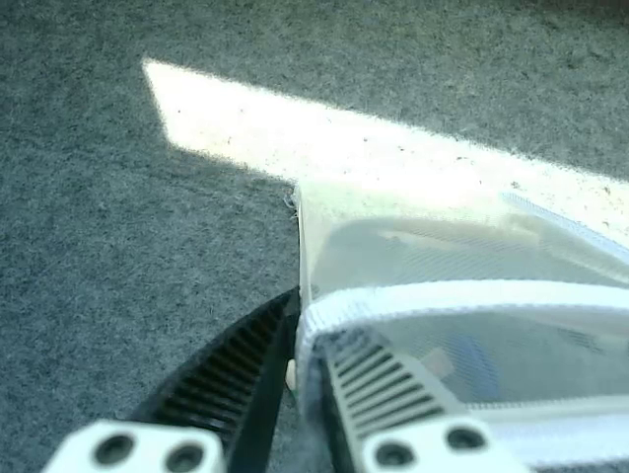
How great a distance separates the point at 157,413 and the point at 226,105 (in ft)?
0.835

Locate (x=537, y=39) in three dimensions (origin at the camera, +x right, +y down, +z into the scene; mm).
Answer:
(162, -142, 323)

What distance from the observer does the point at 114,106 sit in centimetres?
30.4

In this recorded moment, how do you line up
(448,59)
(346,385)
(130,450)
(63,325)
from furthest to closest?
(448,59) → (63,325) → (346,385) → (130,450)

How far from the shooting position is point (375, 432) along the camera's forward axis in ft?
0.262

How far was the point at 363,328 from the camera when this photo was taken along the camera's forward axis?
0.346 ft

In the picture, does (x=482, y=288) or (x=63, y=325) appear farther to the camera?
(x=63, y=325)

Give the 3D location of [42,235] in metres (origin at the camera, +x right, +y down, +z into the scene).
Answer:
(-0.175, -0.001, 0.288)

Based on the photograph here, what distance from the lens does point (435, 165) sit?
0.996 feet

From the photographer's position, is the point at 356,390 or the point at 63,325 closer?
the point at 356,390

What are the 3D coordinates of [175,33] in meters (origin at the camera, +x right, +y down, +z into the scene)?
(-0.098, -0.143, 0.315)

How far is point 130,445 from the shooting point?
0.237 feet

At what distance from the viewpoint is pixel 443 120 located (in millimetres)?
310

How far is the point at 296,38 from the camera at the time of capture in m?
0.317

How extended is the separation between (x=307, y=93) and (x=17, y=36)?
0.207 metres

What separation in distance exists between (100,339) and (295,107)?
19.6 cm

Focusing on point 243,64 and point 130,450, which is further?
point 243,64

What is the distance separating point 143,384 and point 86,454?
0.224 metres

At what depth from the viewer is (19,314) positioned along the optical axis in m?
0.279

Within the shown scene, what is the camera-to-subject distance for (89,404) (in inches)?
10.68

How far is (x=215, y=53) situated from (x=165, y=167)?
8.9 centimetres

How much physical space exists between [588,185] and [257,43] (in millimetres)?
248

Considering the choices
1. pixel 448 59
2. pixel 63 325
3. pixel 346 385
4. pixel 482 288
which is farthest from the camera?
pixel 448 59
